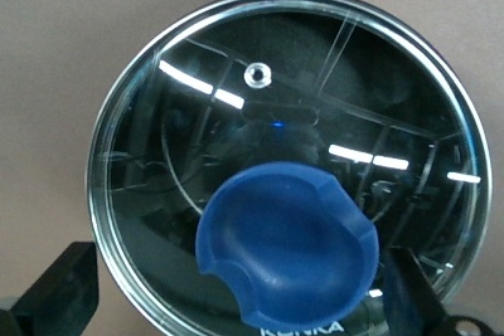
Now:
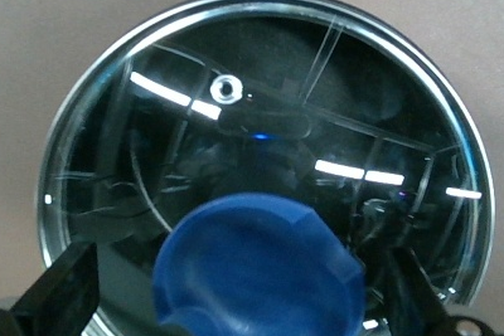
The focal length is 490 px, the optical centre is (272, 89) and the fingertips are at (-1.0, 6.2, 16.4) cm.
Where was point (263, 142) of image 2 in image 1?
[282, 127]
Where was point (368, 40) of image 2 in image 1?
[382, 34]
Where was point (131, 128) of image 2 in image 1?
[164, 113]
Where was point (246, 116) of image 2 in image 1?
[267, 104]
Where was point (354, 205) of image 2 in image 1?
[364, 185]
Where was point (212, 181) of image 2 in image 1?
[239, 159]
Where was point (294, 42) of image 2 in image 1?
[311, 36]
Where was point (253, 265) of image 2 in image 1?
[282, 225]
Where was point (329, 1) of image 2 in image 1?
out of view
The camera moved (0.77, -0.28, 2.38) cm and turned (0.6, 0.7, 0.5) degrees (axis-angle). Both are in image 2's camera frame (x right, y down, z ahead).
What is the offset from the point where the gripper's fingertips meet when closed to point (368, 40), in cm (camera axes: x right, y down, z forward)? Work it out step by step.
In image 1: (382, 34)
Lens distortion: small
Corrected for the turn = (382, 34) rotated by (-0.6, -0.7, -0.5) degrees = (375, 38)
Disparity in x = 375 - 368 = 7 px, too small to triangulate
Depth ≈ 17.4 cm
Right of the camera = (x - centre x) · depth / focal length = (368 - 272) · 17.4 / 490 = 3.4 cm
Down from the camera = (y - centre y) · depth / focal length = (40 - 89) · 17.4 / 490 = -1.7 cm
From the fingertips = (right, down, depth) - fingertips = (3.4, -1.7, 17.4) - (-1.0, 6.2, 16.4) = (4.4, -7.9, 1.0) cm
Would closing now pinch that exact spot? no
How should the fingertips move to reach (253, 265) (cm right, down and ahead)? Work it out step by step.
In image 1: (282, 225)
Lens distortion: small
Corrected for the turn = (282, 225) rotated by (-0.6, -0.7, -0.5) degrees = (277, 230)
Disparity in y = 230 - 265 = -35 px
Pixels from centre = 230 - 89 = 141 px
Depth = (focal length · move down - pixels from centre · move ahead) / disparity = (490 · (-0.28) - 141 · 2.38) / (-35) = (-137.2 - 335.58) / (-35) = -472.78 / (-35) = 13.5 cm
Right of the camera = (x - centre x) · depth / focal length = (253 - 272) · 13.5 / 490 = -0.5 cm
Down from the camera = (y - centre y) · depth / focal length = (265 - 89) · 13.5 / 490 = 4.8 cm
From the fingertips = (right, down, depth) - fingertips = (-0.5, 4.8, 13.5) - (-1.0, 6.2, 16.4) = (0.5, -1.4, -2.9) cm
Would closing now pinch that exact spot? maybe
